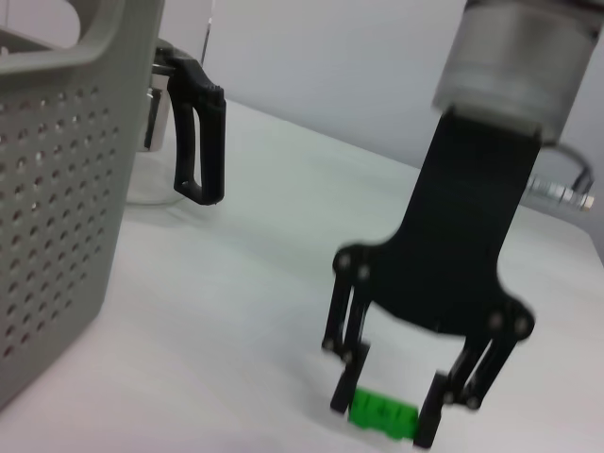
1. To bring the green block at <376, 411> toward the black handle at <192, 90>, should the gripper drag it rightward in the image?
No
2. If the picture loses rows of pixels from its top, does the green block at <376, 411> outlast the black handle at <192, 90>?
Yes
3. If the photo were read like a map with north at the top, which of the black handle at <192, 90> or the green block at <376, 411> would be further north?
The black handle
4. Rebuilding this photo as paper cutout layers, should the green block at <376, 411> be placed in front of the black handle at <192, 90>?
Yes
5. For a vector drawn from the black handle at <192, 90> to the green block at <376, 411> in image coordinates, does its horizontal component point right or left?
Right
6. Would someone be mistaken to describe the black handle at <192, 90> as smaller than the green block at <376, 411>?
Yes
